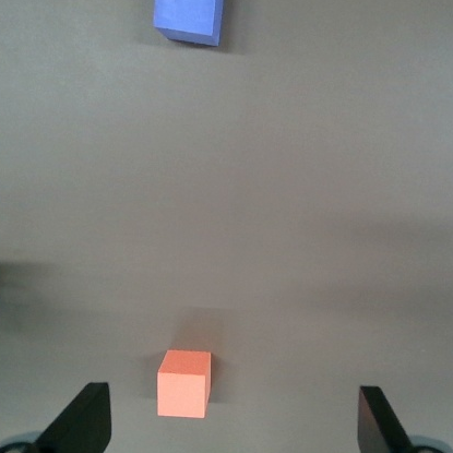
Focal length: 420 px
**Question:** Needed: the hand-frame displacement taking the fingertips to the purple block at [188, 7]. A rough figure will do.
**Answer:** left: 6 centimetres, then up: 26 centimetres, then forward: 28 centimetres

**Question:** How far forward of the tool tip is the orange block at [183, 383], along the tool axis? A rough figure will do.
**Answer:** 35 centimetres

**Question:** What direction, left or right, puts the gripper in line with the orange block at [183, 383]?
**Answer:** left

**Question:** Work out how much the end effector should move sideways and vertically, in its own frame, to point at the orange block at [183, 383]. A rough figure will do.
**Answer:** left: 9 centimetres, then down: 16 centimetres

